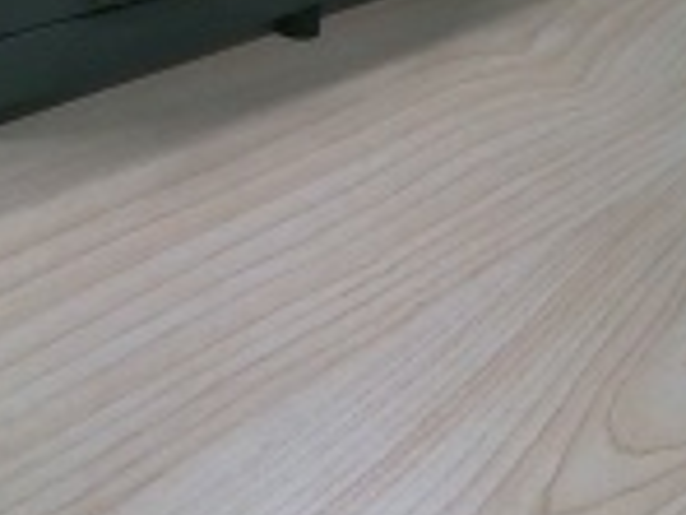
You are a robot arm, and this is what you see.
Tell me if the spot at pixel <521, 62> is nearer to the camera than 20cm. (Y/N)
N.
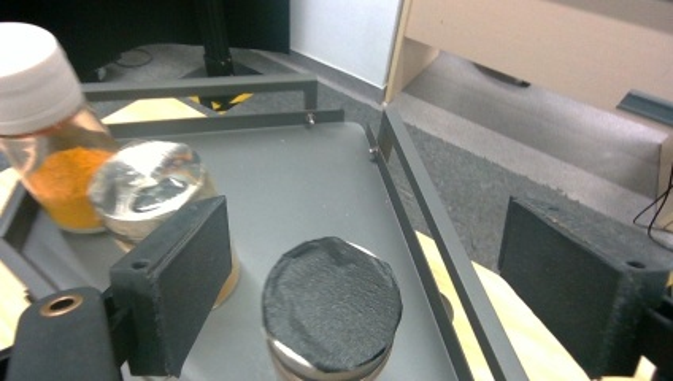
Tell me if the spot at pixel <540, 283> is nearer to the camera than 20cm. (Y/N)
Y.
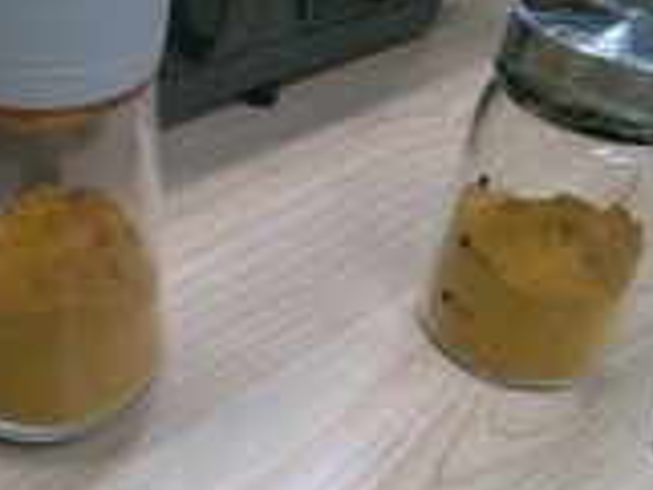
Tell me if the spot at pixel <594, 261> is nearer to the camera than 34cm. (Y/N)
Y.
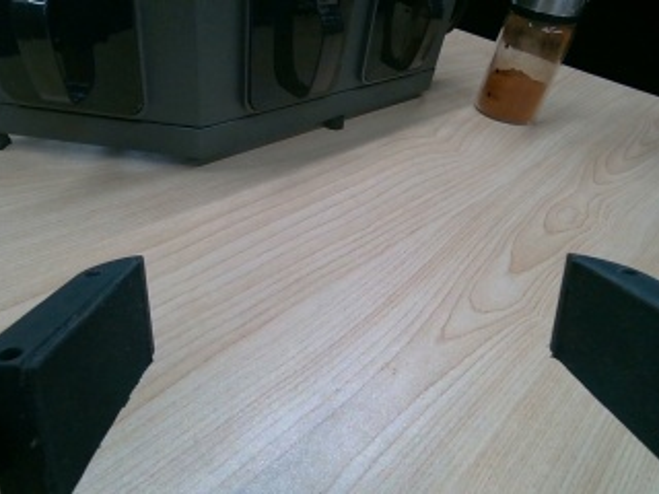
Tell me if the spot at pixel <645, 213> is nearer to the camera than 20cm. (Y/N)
N.
